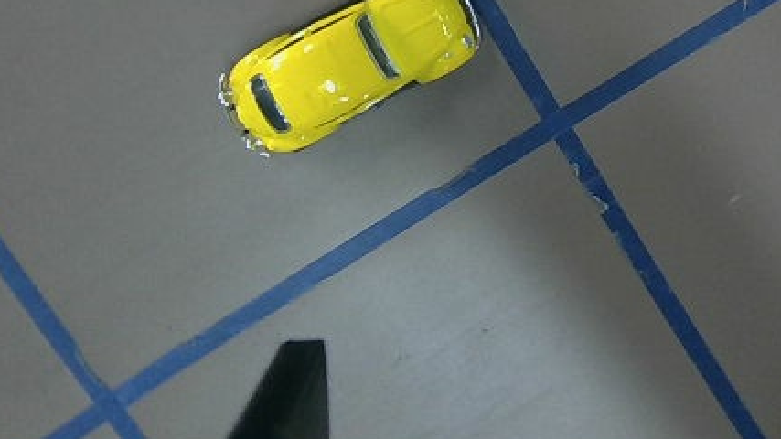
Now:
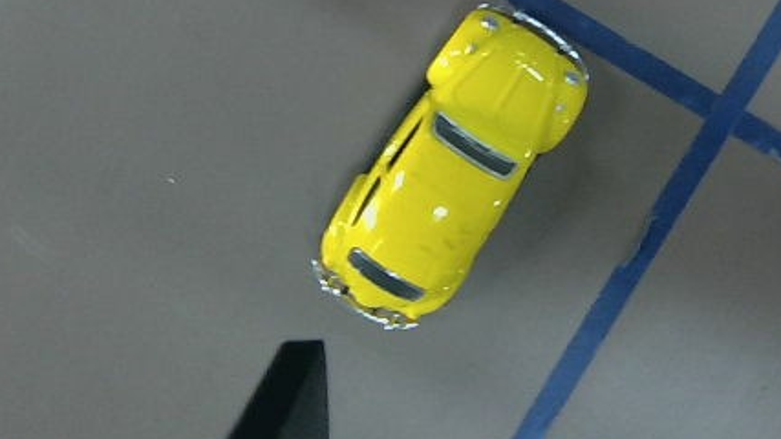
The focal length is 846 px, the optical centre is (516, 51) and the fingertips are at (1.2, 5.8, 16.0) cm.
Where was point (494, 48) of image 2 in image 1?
out of view
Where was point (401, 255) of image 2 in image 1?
[289, 93]
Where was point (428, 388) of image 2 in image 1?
[253, 210]
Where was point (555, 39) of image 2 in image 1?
[469, 10]
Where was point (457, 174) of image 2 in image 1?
[357, 59]
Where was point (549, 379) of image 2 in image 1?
[337, 248]
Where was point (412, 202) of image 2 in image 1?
[315, 62]
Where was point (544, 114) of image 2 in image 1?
[434, 53]
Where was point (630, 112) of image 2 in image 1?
[493, 86]
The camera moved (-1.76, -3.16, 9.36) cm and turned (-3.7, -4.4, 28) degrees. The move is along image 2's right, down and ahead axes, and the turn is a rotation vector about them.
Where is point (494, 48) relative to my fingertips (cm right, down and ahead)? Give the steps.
Match in image 1: out of view, so can't triangulate
Depth by eye ≈ 25.8 cm
Right of the camera = (x - centre x) * depth / focal length = (494 - 516) * 25.8 / 846 = -0.7 cm
Down from the camera = (y - centre y) * depth / focal length = (48 - 51) * 25.8 / 846 = -0.1 cm
From the fingertips = (right, down, depth) - fingertips = (-0.7, -0.1, 25.8) - (1.2, 5.8, 16.0) = (-1.9, -5.9, 9.8) cm
Is that point where the fingertips would close? no
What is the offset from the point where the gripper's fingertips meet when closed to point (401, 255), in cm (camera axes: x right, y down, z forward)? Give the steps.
Match in image 1: (289, 93)
Lens distortion: small
With the camera's turn undone = (289, 93) rotated by (3.7, 4.4, -28) degrees = (388, 124)
Shift in y = 124 - 255 = -131 px
Pixels from centre = 124 - 51 = 73 px
Depth = (focal length * move down - pixels from centre * move ahead) / shift = (846 * (-3.16) - 73 * 9.36) / (-131) = (-2673.36 - 683.28) / (-131) = -3356.64 / (-131) = 25.6 cm
Right of the camera = (x - centre x) * depth / focal length = (401 - 516) * 25.6 / 846 = -3.5 cm
Down from the camera = (y - centre y) * depth / focal length = (255 - 51) * 25.6 / 846 = 6.2 cm
From the fingertips = (right, down, depth) - fingertips = (-3.5, 6.2, 25.6) - (1.2, 5.8, 16.0) = (-4.7, 0.4, 9.6) cm
Is that point where the fingertips would close? no
